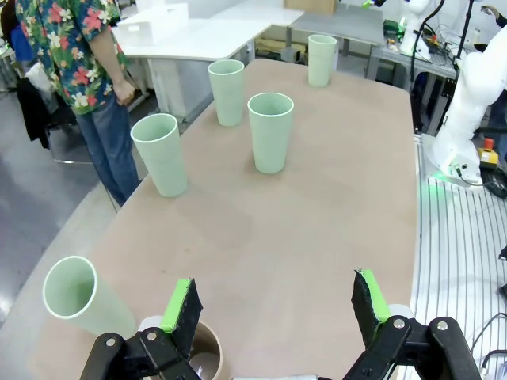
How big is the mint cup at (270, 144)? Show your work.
Actual size ~ 17.4 cm
Edge pixels: (270, 93), (270, 173)
Size in the image = 173 - 93 = 80 px
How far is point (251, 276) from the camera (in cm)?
47.8
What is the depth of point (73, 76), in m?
0.868
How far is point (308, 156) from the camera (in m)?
0.672
